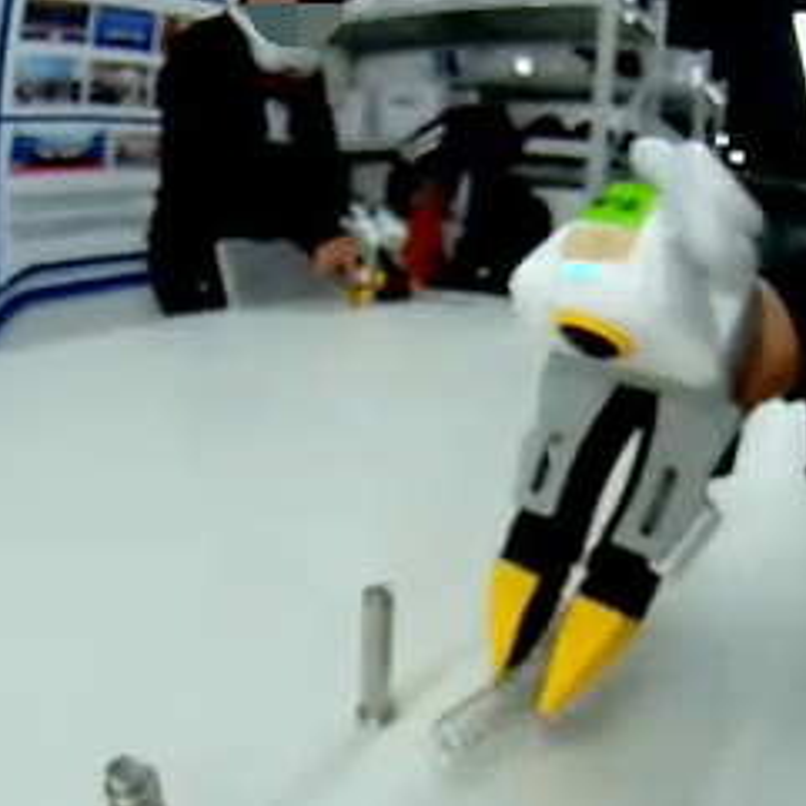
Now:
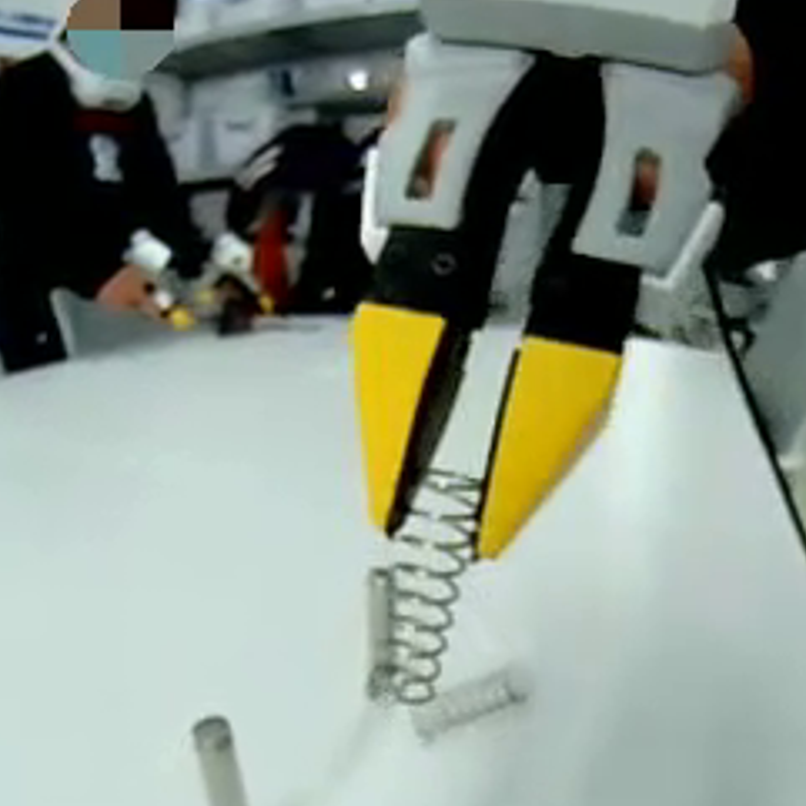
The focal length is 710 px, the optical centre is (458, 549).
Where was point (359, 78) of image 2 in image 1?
[524, 65]
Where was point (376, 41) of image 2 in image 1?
[542, 32]
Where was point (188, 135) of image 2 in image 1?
[353, 105]
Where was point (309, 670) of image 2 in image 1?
[448, 586]
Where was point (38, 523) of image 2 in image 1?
[210, 447]
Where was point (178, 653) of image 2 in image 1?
[337, 561]
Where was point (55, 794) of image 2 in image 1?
[223, 652]
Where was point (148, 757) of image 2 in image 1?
[307, 633]
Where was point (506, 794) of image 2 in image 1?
[599, 697]
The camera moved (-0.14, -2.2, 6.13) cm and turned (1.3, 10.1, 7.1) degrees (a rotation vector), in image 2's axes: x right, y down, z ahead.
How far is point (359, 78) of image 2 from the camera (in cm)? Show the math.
Match in image 1: (524, 65)
Lens distortion: too large to triangulate
Estimated depth ≈ 289.0 cm
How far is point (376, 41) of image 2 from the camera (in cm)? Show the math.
Match in image 1: (542, 32)
Lens distortion: too large to triangulate
Estimated depth ≈ 213.9 cm
